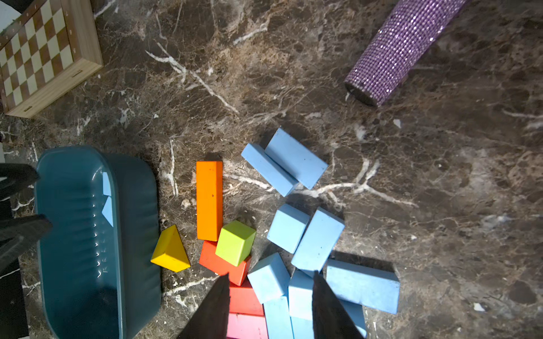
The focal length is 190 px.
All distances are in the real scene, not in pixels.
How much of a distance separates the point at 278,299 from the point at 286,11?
0.28 meters

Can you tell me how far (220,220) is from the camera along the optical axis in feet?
0.76

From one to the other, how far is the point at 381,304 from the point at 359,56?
21.1 cm

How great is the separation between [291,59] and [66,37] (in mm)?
332

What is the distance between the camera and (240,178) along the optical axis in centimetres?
22.6

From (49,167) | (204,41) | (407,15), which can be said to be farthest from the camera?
(49,167)

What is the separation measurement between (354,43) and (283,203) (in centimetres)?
16.1

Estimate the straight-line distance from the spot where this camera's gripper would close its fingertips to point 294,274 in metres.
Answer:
0.12

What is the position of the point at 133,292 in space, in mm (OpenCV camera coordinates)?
(-169, 137, 236)

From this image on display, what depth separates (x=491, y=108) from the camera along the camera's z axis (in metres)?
0.15

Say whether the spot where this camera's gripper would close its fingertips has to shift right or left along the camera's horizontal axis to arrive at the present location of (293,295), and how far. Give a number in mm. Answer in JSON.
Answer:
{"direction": "right", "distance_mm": 23}

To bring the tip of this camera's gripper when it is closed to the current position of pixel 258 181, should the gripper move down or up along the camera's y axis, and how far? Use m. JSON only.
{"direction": "up", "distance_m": 0.042}

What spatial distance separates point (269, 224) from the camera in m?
0.22

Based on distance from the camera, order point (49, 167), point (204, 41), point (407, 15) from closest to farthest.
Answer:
point (407, 15), point (204, 41), point (49, 167)

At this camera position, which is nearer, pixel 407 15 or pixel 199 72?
pixel 407 15

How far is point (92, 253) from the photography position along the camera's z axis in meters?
0.32

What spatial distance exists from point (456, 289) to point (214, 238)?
9.26 inches

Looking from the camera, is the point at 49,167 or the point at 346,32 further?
the point at 49,167

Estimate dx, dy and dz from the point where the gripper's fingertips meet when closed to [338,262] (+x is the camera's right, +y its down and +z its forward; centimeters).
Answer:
(6.8, 3.1, 9.3)

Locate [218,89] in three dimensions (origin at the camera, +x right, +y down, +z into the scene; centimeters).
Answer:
(-6.1, -9.5, 23.0)

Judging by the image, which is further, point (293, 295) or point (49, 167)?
point (49, 167)

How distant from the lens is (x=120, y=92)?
287 mm

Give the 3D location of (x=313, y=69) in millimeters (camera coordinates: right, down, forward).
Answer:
(45, -99, 192)

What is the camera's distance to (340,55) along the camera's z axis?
183 millimetres

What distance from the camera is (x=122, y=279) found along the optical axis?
216 mm

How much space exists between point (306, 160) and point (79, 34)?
368 mm

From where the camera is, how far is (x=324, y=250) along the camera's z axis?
18.3cm
